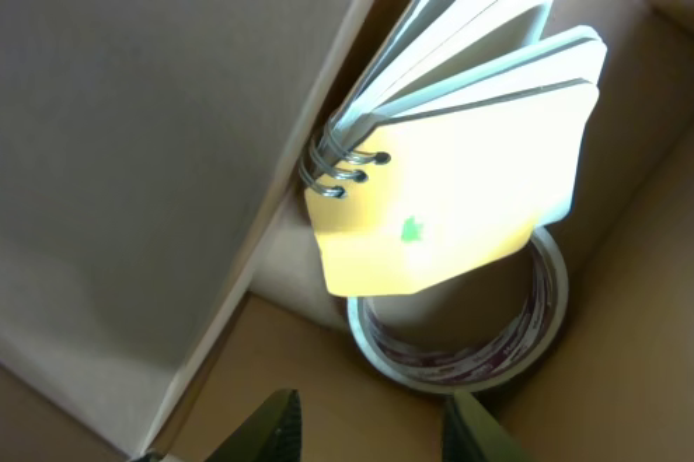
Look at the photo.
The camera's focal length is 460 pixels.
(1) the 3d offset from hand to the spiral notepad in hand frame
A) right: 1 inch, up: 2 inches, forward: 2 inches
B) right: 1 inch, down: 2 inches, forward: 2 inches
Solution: A)
